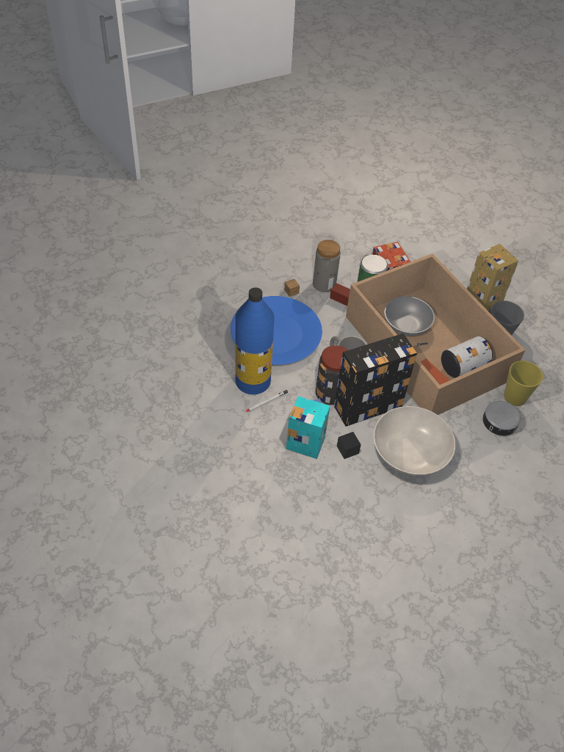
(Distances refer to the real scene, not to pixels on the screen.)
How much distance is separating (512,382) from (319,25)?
187.5 cm

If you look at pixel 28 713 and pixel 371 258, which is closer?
pixel 28 713

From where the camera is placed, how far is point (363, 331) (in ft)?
6.678

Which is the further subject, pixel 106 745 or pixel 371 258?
pixel 371 258

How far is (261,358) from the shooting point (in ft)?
5.950

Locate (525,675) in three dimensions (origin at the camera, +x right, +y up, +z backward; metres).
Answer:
(0.474, -0.584, -1.520)

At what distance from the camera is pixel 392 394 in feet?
6.055

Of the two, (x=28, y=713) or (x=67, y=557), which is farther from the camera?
(x=67, y=557)

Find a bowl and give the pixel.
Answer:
[414,440]

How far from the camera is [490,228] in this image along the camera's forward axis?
2.349 metres

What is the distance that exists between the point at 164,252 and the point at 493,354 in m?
0.947

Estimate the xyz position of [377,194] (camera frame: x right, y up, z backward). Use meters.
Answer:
(0.295, 0.564, -2.424)

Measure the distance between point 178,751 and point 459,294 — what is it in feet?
4.153

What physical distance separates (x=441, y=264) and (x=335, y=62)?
48.08 inches

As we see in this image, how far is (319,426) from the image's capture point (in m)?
1.709

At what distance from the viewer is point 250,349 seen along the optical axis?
1785 mm

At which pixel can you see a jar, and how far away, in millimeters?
(326,265), 2060 millimeters

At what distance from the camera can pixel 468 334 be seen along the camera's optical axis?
6.757ft

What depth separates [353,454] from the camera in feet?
5.956
